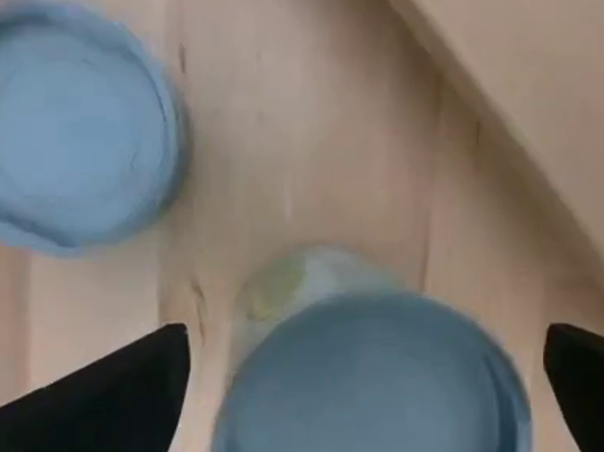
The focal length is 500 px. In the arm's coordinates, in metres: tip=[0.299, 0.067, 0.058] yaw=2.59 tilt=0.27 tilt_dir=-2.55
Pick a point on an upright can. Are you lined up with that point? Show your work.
Upright can: pixel (367, 413)
Spot straight below the gripper: (377, 340)
Offset right in the image ≈ -0.004 m
Offset up in the image ≈ -0.013 m
Image right, in the arm's axes = (cos(yaw), sin(yaw)) = (cos(2.59), sin(2.59)) = (-0.852, 0.524)
Image up, in the arm's axes = (-sin(yaw), cos(yaw)) = (-0.524, -0.852)
Move = offset right · image right + offset up · image up = -0.004 · (-0.852, 0.524) + (-0.013) · (-0.524, -0.852) = (0.010, 0.009) m
Target = tip + move = (0.299, 0.067) + (0.010, 0.009) = (0.309, 0.076) m
Length of the move = √(0.010² + 0.009²) = 0.013 m
Lined up (within 0.02 m)? 0.013 < 0.02, so yes
